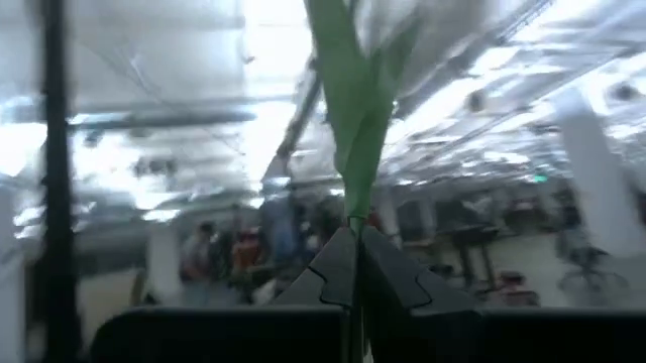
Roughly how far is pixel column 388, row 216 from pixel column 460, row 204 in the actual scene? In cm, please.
103.7 cm
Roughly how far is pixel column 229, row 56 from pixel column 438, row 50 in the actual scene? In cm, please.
225.6 cm
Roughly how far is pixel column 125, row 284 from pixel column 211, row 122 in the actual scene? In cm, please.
240.3 cm
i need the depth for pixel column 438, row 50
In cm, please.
362.1 cm
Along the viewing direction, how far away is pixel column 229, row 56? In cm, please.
326.3 cm
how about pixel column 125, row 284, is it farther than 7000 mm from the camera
no
